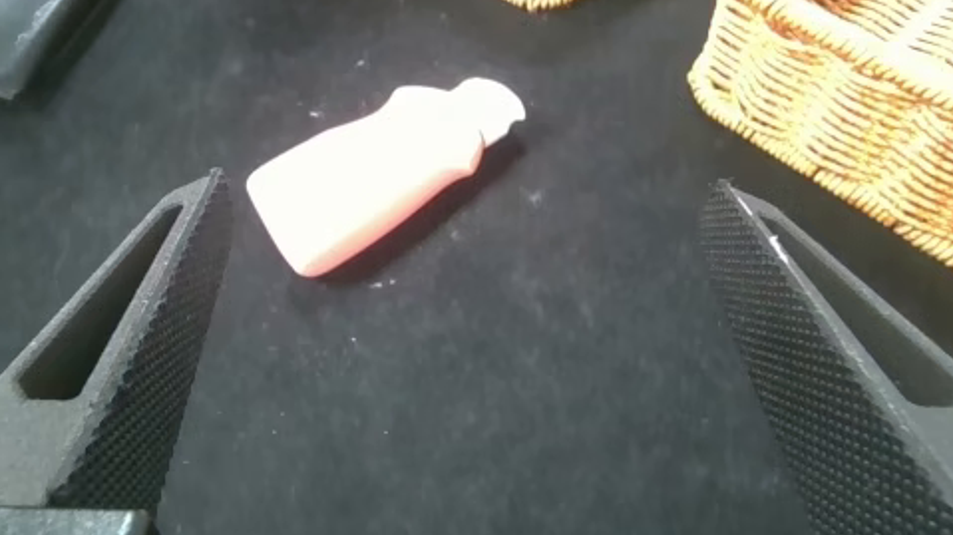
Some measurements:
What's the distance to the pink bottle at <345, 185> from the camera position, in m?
0.256 metres
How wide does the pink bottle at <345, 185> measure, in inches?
1.8 inches
